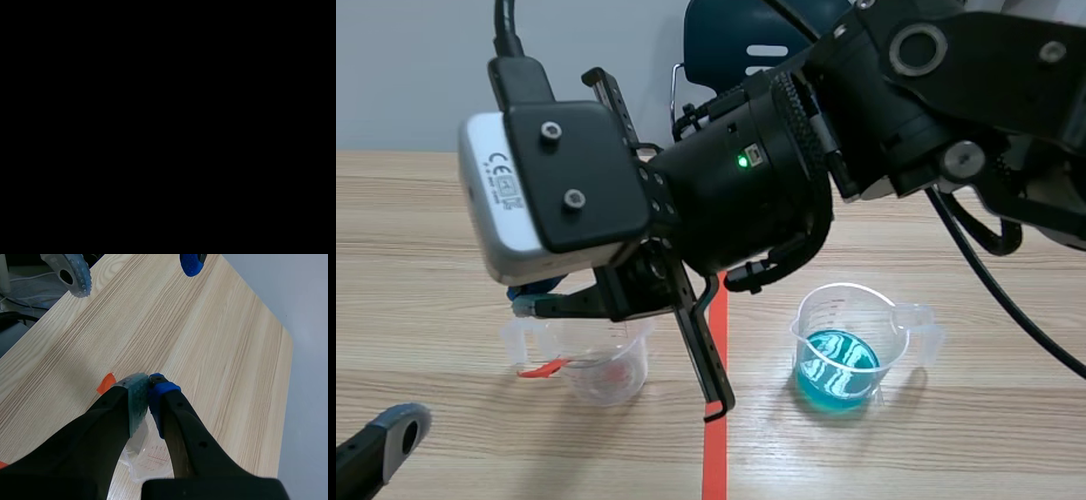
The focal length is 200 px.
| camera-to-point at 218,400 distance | 43.5 centimeters |
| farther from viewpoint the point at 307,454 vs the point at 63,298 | the point at 307,454 |
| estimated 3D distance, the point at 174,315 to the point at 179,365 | 10.9 centimeters |
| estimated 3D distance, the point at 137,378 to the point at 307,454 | 91.5 centimeters |
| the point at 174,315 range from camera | 42.4 centimeters |
